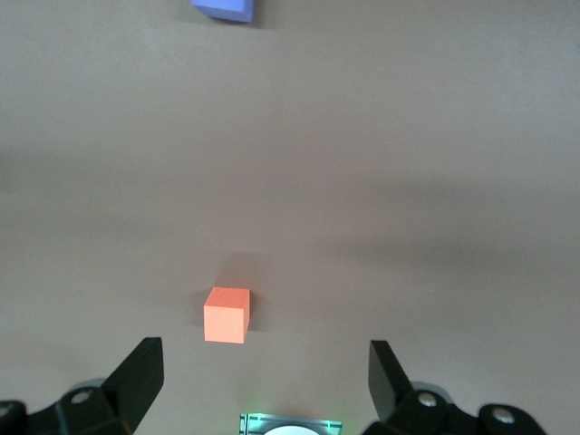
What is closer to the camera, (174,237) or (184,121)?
(184,121)

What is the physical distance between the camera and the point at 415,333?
59.6cm

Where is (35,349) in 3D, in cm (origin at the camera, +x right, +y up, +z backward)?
(-46.5, -23.7, -63.0)

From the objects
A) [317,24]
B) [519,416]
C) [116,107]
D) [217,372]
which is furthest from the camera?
[217,372]

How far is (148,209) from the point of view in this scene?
21.13 inches

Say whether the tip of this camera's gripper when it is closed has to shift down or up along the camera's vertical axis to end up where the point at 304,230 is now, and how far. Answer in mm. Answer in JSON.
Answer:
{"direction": "up", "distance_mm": 42}

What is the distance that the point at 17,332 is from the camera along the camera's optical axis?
618 mm

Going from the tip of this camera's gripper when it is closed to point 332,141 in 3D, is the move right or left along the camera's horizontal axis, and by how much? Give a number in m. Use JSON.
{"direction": "right", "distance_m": 0.067}

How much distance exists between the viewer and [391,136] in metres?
0.491

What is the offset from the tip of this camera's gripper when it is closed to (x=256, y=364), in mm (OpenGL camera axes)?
(-53, -202, -464)

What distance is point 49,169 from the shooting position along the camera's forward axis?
0.520 metres

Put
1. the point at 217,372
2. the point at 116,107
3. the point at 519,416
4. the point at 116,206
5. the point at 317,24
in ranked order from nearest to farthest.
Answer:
the point at 519,416, the point at 317,24, the point at 116,107, the point at 116,206, the point at 217,372

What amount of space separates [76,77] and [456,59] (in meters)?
0.512

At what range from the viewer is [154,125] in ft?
1.623

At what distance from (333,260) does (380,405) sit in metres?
0.430

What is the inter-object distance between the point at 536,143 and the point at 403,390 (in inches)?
20.09

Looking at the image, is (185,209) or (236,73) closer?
(236,73)

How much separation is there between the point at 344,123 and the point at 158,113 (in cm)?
26.2

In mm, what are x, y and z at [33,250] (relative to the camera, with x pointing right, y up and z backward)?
(-422, -51, -565)

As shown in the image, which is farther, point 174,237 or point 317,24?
point 174,237

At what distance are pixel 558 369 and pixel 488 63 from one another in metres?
0.536

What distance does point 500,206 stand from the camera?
1.701ft

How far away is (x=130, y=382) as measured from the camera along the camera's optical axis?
0.118m

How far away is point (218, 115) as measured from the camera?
0.488 meters

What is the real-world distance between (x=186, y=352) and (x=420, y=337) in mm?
411

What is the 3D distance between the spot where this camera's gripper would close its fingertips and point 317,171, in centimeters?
37.3

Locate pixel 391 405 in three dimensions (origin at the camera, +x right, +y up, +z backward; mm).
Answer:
(33, -62, -116)
